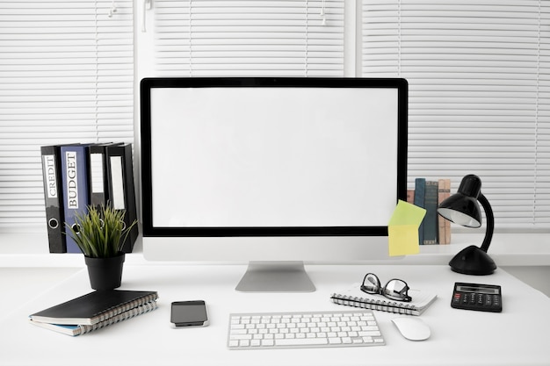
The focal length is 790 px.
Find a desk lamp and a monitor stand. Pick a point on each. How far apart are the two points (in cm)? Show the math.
Desk lamp: at (470, 218), depth ≈ 190.5 cm
Monitor stand: at (276, 277), depth ≈ 190.3 cm
Gap across the image ≈ 48.7 cm
Depth gap = 190.5 − 190.3 = 0.2 cm
Distance = √(gap across the image² + depth gap²) = √(48.7² + 0.2²) = 48.7 cm
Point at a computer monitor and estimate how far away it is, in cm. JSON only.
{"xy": [270, 172], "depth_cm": 184.4}
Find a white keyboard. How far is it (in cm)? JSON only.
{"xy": [303, 330], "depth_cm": 156.9}
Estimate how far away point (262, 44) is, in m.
2.284
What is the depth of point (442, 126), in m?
2.320
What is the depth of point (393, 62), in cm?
230.5
